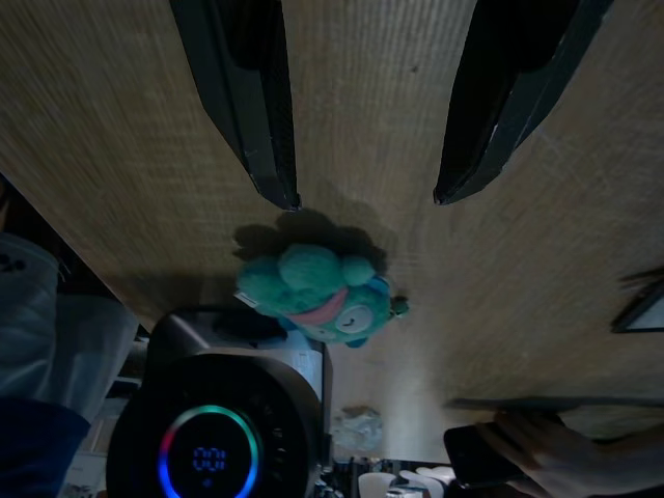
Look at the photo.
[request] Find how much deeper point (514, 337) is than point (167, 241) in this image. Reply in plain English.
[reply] The extra depth of point (514, 337) over point (167, 241) is 0.08 metres.
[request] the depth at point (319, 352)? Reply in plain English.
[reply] Looking through the camera, point (319, 352) is about 0.32 metres away.
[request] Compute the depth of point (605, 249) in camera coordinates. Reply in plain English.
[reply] From the viewpoint of this photo, point (605, 249) is 0.23 metres away.
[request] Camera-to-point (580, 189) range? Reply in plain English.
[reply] The distance from the camera to point (580, 189) is 0.20 metres.
